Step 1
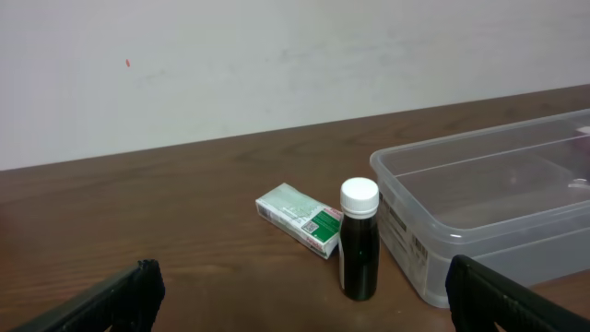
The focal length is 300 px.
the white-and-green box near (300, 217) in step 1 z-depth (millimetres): 335
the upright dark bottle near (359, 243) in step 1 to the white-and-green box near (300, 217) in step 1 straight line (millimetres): 106
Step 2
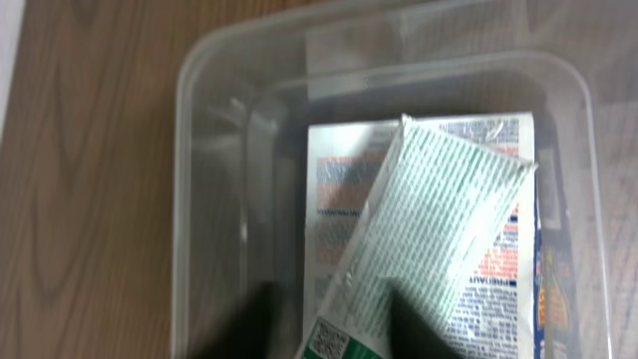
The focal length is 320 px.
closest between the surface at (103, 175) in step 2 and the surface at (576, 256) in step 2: surface at (576, 256) in step 2
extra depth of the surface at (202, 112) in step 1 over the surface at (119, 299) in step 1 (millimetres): 511
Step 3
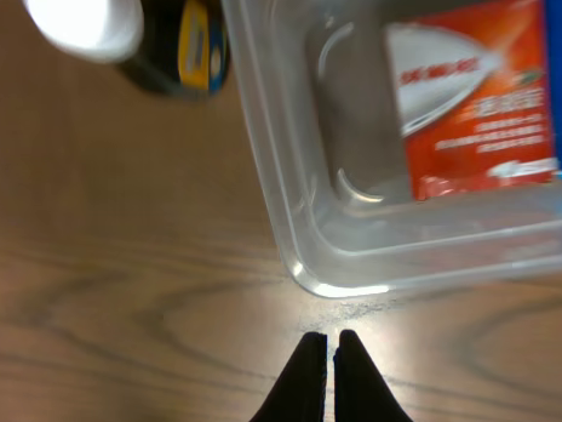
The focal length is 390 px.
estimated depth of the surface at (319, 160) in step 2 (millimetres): 165
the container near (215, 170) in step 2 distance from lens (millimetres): 223
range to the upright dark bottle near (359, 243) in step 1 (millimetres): 240
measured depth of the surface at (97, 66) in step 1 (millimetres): 520
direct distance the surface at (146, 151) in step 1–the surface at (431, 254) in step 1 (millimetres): 561
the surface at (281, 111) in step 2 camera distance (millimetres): 209
